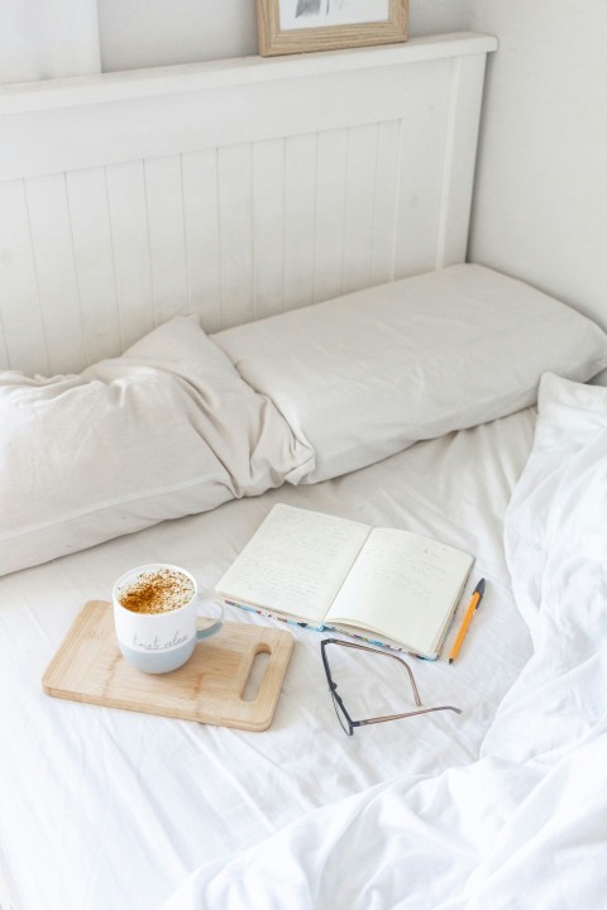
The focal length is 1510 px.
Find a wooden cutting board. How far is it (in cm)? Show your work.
Position in the image: (178, 686)
Edge pixels: (49, 664), (282, 679)
Apparent size = sqrt((282 - 49)^2 + (679 - 664)^2) = 233 px
Actual size: about 23.3 cm
Depth = focal length * actual size / apparent size = 1510 * 23.3 / 233 = 151.0 cm
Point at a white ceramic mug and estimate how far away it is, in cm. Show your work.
Position in the image: (159, 627)
Edge pixels: (116, 582), (189, 659)
Apparent size = sqrt((189 - 116)^2 + (659 - 582)^2) = 106 px
Actual size: about 10.4 cm
Depth = focal length * actual size / apparent size = 1510 * 10.4 / 106 = 148.2 cm
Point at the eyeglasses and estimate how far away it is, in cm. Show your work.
Position in the image: (378, 719)
Edge pixels: (325, 670), (460, 713)
Apparent size = sqrt((460 - 325)^2 + (713 - 670)^2) = 142 px
Actual size: about 14.0 cm
Depth = focal length * actual size / apparent size = 1510 * 14.0 / 142 = 148.9 cm
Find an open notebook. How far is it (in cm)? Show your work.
Position in the image: (350, 579)
Edge pixels: (237, 559), (459, 597)
Apparent size = sqrt((459 - 237)^2 + (597 - 559)^2) = 225 px
Actual size: about 24.5 cm
Depth = focal length * actual size / apparent size = 1510 * 24.5 / 225 = 164.4 cm
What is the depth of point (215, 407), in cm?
178.0
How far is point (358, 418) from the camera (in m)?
1.82
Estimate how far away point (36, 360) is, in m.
1.92
